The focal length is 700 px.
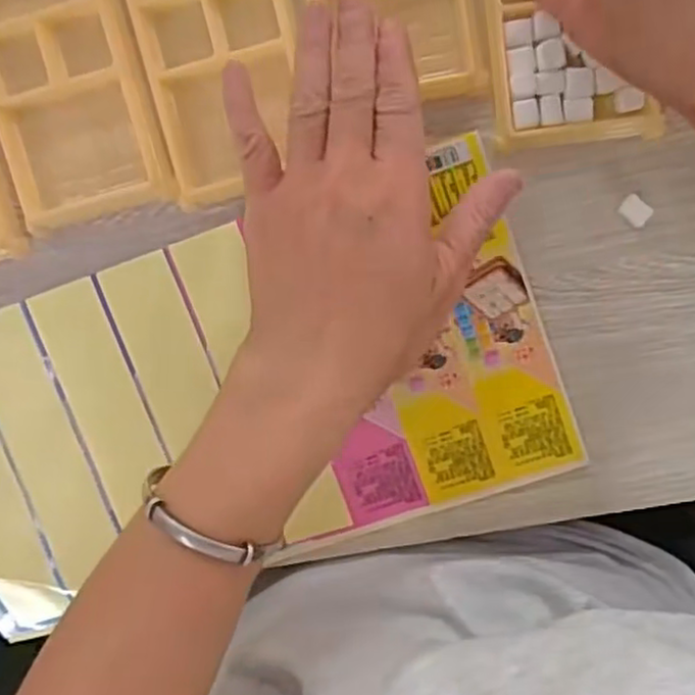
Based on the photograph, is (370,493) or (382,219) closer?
(382,219)

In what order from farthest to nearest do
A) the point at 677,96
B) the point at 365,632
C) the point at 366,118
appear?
1. the point at 365,632
2. the point at 366,118
3. the point at 677,96

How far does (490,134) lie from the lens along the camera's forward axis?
328 mm

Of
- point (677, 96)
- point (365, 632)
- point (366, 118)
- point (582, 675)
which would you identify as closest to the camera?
point (582, 675)

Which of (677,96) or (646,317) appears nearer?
(677,96)

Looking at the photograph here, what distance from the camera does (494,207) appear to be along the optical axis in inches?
11.16

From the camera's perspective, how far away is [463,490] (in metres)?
0.366

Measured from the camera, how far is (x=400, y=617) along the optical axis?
0.339 meters

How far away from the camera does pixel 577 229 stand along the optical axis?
335mm

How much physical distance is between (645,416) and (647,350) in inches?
1.33

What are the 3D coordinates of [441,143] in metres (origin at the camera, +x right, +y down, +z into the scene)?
(0.045, -0.098, 0.332)

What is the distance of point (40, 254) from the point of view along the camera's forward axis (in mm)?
367

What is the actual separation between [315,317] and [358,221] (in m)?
0.039

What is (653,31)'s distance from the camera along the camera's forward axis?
242 mm

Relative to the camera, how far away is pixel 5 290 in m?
0.372

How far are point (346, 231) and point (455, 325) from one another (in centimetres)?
10.8

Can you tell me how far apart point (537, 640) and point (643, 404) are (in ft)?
0.492

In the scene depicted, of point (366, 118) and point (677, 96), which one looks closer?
point (677, 96)

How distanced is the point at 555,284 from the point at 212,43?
20.2cm

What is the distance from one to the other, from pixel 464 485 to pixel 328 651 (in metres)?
0.103

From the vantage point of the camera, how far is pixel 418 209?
267 mm

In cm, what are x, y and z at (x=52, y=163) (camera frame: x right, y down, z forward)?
(-14.8, -9.3, 35.5)

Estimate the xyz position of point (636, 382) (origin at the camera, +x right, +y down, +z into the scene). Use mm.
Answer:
(144, 17, 349)
